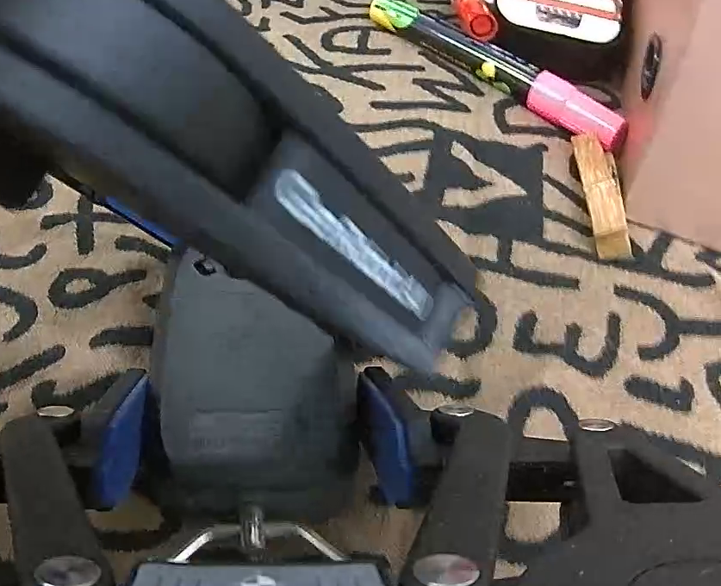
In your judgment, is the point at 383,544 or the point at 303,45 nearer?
the point at 383,544

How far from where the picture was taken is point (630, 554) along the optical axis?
0.203 feet

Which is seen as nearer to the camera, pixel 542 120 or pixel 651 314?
pixel 651 314

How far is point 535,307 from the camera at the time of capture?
7.19 inches

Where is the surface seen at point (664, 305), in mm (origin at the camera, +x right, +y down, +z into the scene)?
(96, 6, 186)

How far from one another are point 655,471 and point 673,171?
144mm

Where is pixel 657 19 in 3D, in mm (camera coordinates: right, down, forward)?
(114, -96, 205)

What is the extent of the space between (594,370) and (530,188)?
77 mm

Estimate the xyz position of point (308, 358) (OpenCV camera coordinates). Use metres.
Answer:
(-0.010, 0.012, 0.121)

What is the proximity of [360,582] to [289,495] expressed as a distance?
0.178ft

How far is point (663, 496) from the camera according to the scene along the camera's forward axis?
7.9 centimetres

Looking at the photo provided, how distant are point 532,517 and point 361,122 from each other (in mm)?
158

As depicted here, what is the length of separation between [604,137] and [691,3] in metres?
0.078

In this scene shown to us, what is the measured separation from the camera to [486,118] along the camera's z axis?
0.246 meters

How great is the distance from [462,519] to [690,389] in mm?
123

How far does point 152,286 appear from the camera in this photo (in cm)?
17.8

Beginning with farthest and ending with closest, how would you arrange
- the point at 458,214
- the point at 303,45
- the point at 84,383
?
the point at 303,45
the point at 458,214
the point at 84,383

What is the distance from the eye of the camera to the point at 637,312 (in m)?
0.183

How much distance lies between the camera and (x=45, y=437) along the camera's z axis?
8.2cm

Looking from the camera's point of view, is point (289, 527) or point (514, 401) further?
point (514, 401)

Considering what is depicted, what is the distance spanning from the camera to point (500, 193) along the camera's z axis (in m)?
0.216

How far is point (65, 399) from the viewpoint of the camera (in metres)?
0.149

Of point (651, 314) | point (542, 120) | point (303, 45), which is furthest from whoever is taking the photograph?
point (303, 45)
